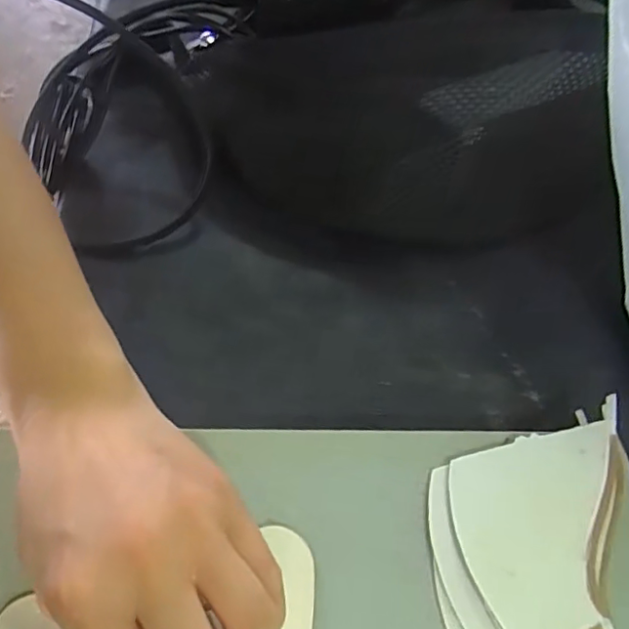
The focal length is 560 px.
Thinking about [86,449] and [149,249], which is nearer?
[86,449]

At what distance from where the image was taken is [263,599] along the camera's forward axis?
7.24 inches

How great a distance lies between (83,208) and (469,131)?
215 millimetres

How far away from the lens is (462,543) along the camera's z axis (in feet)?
0.773

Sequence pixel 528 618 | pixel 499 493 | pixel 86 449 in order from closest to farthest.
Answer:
1. pixel 86 449
2. pixel 528 618
3. pixel 499 493

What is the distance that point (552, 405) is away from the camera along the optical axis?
296 mm

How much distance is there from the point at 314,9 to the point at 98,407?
0.799ft

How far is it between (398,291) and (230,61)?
0.176 m

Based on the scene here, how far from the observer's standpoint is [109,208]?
0.322 m

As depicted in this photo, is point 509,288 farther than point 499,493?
Yes

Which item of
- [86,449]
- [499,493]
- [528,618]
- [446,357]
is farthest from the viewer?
[446,357]

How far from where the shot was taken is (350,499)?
24.5cm

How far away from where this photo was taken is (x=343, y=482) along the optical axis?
248mm

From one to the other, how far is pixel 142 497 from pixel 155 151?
236 millimetres

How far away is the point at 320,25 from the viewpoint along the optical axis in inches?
12.74

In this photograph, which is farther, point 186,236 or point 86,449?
point 186,236

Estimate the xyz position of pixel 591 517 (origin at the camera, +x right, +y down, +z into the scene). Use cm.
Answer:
(11.5, 8.5, 24.4)

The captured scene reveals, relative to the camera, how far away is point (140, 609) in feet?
0.544

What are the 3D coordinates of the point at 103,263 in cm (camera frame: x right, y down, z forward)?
(-11.7, -2.8, 30.4)

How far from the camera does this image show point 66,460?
19.1cm

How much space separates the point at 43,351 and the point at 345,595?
0.155 meters

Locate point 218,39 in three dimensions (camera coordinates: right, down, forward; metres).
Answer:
(-0.060, -0.169, 0.348)

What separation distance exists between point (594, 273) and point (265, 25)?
0.231m
